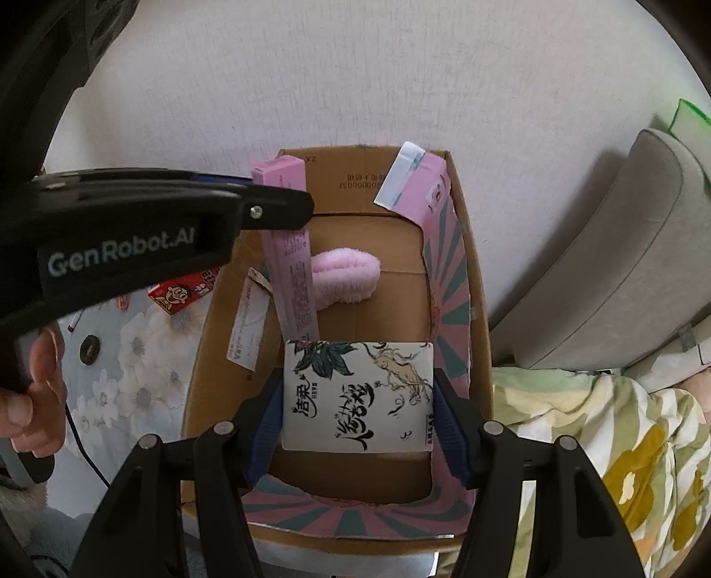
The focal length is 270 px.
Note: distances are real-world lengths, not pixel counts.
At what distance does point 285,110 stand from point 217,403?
0.257 m

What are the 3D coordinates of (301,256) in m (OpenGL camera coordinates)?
(-0.025, 0.021, -0.137)

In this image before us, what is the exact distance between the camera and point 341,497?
0.580 ft

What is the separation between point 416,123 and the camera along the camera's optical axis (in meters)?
0.227

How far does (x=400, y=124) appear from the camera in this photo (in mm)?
230

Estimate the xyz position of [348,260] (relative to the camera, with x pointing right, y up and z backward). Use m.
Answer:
(-0.004, 0.032, -0.237)

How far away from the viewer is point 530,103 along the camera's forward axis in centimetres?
18.2

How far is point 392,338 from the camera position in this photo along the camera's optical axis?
248 millimetres

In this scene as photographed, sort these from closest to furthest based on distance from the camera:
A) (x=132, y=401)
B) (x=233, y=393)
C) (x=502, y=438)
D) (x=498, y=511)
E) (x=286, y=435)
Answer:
(x=498, y=511)
(x=502, y=438)
(x=286, y=435)
(x=233, y=393)
(x=132, y=401)

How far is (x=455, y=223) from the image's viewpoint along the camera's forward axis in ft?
0.679

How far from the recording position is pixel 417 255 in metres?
0.293

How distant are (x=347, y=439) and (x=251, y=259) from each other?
0.150 m

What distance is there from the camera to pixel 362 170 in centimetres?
27.0

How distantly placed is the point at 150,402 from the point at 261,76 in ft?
1.167

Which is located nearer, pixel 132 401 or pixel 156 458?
pixel 156 458

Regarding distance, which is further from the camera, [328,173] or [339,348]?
[328,173]

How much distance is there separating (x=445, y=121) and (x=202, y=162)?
27.4 centimetres

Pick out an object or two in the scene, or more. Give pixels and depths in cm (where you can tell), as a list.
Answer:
- open cardboard box (482, 320): 14.9 cm
- red snack box (185, 291): 27.0 cm
- long narrow pink box (291, 276)
- flowered blue cloth (133, 378): 24.4 cm
